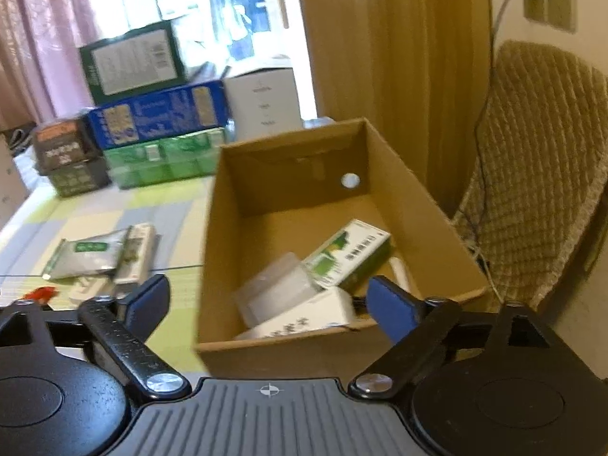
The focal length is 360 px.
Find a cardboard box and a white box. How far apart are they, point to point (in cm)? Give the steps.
Cardboard box: pixel (279, 197), depth ≈ 54.5 cm
White box: pixel (260, 89), depth ≈ 63.2 cm
Gap in the image plane ≈ 19.8 cm
Depth gap = 63.2 − 54.5 = 8.7 cm
Total distance = √(gap in the image plane² + depth gap²) = √(19.8² + 8.7²) = 21.6 cm
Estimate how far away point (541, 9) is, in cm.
51.2
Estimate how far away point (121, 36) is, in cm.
56.0
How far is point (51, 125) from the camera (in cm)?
67.1
